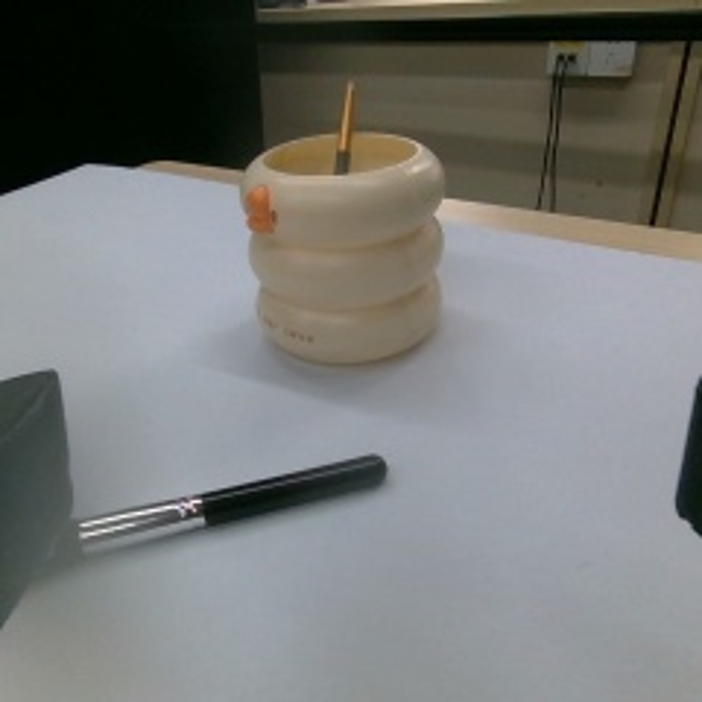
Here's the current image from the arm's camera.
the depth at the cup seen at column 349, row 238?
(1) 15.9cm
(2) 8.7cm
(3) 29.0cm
(3)
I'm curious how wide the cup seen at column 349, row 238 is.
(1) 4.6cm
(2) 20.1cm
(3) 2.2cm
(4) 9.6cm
(4)
